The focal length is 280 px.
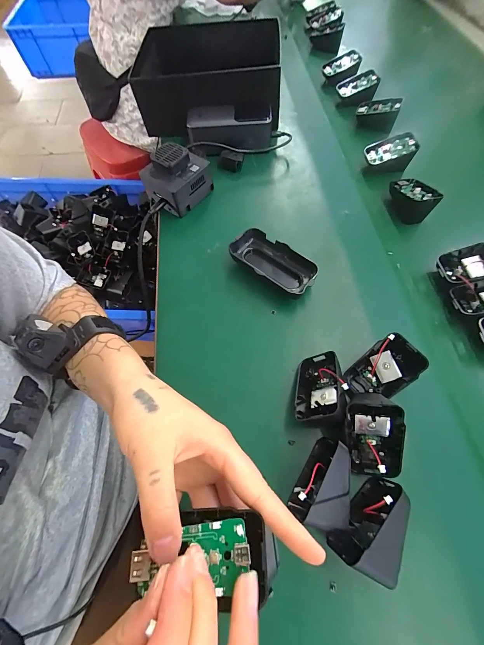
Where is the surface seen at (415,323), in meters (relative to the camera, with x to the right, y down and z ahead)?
(0.209, 0.002, 0.334)

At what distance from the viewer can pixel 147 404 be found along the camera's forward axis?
0.591 ft

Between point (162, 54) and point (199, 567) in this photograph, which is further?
point (162, 54)

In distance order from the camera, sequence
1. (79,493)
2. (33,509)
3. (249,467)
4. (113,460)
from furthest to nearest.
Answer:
(113,460) > (79,493) > (33,509) > (249,467)

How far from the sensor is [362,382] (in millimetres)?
282

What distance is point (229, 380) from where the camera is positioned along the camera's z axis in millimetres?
312

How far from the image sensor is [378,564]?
0.197m

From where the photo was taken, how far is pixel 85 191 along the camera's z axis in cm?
72.2

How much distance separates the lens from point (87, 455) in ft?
1.007

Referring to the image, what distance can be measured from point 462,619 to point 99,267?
26.55 inches

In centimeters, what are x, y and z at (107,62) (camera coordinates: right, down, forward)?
(-34.2, -66.4, 70.8)

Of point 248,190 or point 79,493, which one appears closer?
point 79,493

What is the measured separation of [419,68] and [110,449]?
1.166 meters

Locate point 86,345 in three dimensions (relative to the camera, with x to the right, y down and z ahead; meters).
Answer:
(-0.139, 0.020, 0.248)

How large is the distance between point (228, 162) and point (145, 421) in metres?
0.406

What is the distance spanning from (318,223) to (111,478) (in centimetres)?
42.1

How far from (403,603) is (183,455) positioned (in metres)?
0.215

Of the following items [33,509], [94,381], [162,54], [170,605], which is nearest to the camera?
[170,605]

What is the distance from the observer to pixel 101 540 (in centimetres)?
29.1

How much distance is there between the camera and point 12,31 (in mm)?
956

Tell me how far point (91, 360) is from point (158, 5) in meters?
0.861

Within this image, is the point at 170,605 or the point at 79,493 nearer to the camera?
the point at 170,605

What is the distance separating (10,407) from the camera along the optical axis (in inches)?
7.88
